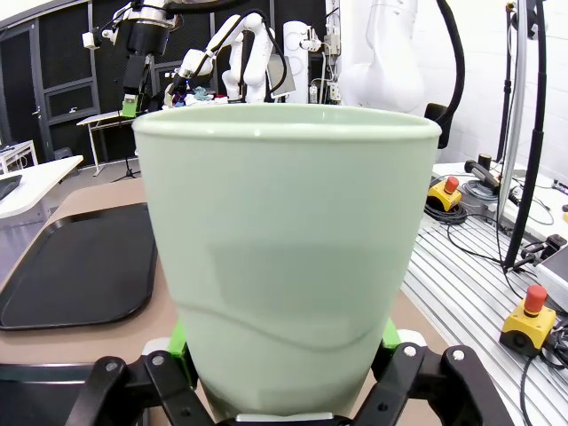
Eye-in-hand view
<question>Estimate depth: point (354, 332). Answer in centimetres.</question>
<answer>8.0 cm</answer>
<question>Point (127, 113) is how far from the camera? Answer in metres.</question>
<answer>0.471 m</answer>
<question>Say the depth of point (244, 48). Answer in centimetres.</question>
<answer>220.3 cm</answer>
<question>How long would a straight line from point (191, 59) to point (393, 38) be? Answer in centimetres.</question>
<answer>137.7 cm</answer>
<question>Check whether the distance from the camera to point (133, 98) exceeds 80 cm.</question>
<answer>no</answer>
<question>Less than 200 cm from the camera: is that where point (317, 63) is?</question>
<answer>no</answer>
